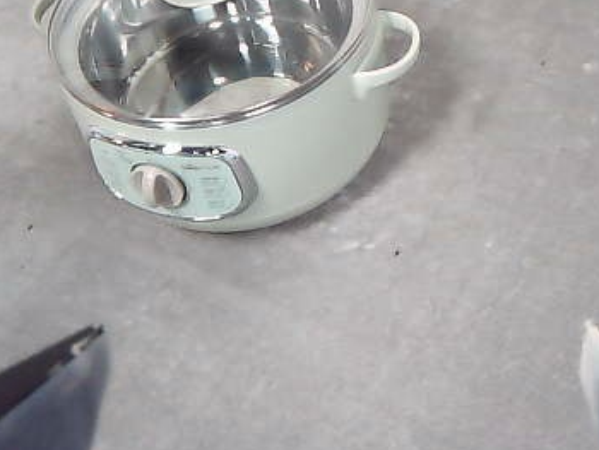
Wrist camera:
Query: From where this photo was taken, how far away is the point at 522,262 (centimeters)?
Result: Approximately 54.9 centimeters
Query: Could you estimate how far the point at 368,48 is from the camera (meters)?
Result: Approximately 0.527 meters
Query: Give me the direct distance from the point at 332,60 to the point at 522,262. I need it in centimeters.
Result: Approximately 20.0 centimeters
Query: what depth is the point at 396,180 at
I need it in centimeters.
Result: Approximately 61.1 centimeters
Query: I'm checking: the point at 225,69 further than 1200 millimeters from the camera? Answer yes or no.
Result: No
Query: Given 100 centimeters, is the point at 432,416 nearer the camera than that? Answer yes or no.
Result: Yes
